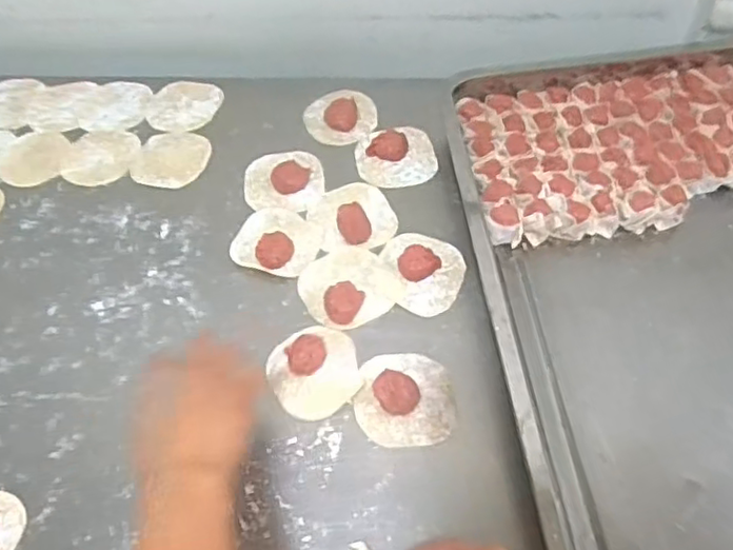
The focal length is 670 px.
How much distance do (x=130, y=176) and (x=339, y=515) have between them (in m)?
0.417

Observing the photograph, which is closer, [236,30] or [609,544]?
[609,544]

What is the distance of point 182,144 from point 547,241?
1.305 ft

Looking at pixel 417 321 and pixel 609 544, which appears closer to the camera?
pixel 609 544

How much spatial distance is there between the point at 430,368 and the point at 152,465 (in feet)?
0.798

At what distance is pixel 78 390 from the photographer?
22.88 inches

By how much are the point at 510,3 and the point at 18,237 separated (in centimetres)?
58.1

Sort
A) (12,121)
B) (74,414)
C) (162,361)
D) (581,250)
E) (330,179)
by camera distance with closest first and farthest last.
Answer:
(162,361)
(74,414)
(581,250)
(330,179)
(12,121)

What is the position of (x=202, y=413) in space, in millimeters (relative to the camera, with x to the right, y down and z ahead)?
(-107, 91, 442)

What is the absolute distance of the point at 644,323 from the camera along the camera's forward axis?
58.3 cm

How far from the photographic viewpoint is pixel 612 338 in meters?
0.575

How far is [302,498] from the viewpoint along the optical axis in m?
0.517

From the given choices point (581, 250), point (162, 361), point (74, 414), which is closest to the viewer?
point (162, 361)

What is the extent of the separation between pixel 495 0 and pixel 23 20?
55.9 cm

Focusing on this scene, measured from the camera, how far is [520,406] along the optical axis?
1.634 ft

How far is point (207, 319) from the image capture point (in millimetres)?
604

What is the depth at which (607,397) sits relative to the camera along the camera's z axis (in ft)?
1.795

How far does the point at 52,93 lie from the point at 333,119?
342 mm

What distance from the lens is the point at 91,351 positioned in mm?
601

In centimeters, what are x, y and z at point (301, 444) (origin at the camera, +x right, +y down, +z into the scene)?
(-5.2, 13.5, 54.0)

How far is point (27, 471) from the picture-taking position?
0.536 meters

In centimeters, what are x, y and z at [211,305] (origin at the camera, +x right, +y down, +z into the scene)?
(-14.1, 2.7, 61.3)
